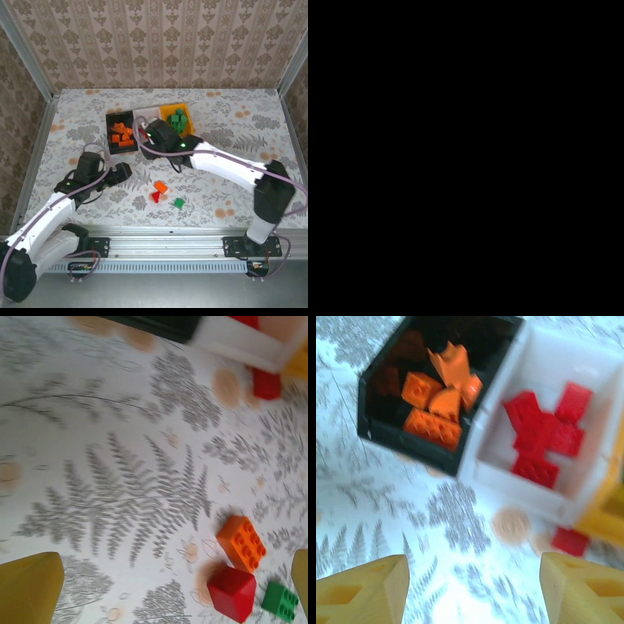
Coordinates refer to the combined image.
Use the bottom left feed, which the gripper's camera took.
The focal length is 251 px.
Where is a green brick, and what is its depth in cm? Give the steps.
Location: (280, 600)
Endpoints: (266, 592), (294, 609)
Span in the image = sqrt((294 - 266)**2 + (609 - 592)**2) = 33 px
Real span ~ 3.5 cm
Distance from the camera = focal length * real span / span in the image = 251 * 3.5 / 33 = 26.6 cm
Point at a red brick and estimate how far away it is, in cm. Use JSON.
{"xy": [231, 592], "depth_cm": 21.2}
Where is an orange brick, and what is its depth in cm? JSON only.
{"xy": [242, 542], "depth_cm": 23.1}
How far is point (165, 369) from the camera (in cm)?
21.7
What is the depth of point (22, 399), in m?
0.153
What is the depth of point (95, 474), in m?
0.177
